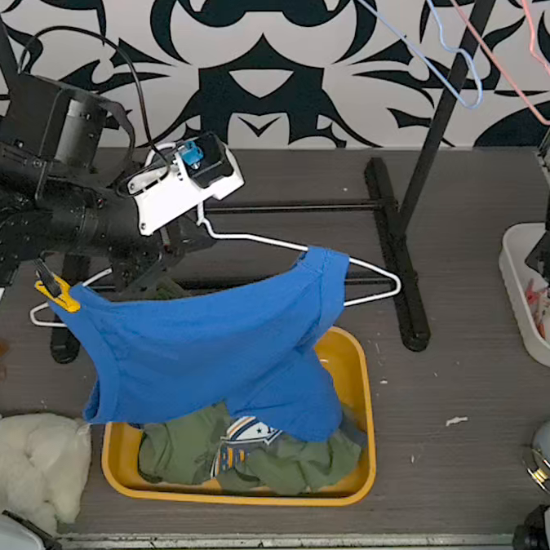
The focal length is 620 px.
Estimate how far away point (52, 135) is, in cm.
42.0
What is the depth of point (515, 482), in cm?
84.1
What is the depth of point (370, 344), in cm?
97.1
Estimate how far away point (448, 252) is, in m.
1.052
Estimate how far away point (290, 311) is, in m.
0.623
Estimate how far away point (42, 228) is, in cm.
41.2
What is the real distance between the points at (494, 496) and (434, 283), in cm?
32.8
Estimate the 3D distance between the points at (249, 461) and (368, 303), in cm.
30.7
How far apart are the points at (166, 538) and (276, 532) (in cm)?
14.4
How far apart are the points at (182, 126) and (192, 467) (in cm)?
66.6
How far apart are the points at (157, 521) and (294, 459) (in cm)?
20.2
